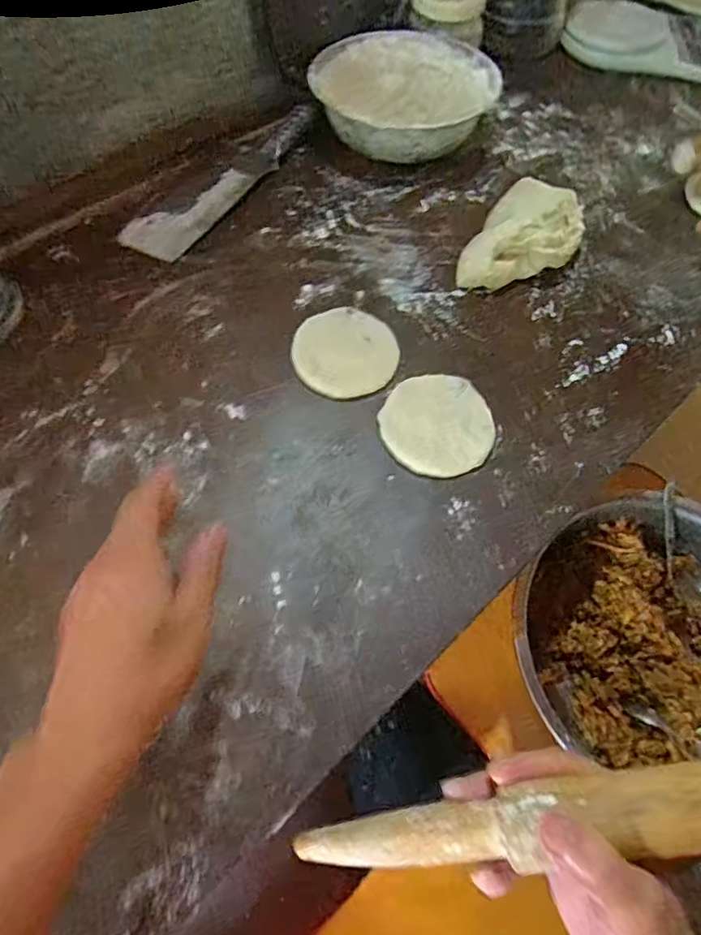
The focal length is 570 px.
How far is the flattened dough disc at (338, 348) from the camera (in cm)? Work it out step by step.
Edges: (290, 352), (400, 352)
Actual span ≈ 10.4 cm
Span in the image = 400 − 290 = 110 px
Distance from the camera = focal length × actual span / span in the image = 570 × 10.4 / 110 = 53.9 cm
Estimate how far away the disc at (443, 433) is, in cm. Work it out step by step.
Edges: (377, 425), (495, 425)
Actual span ≈ 10.4 cm
Span in the image = 495 − 377 = 118 px
Distance from the camera = focal length × actual span / span in the image = 570 × 10.4 / 118 = 50.2 cm
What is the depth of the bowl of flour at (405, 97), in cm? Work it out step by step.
Edges: (307, 82), (503, 82)
Actual span ≈ 24.1 cm
Span in the image = 503 − 307 = 196 px
Distance from the camera = focal length × actual span / span in the image = 570 × 24.1 / 196 = 70.1 cm
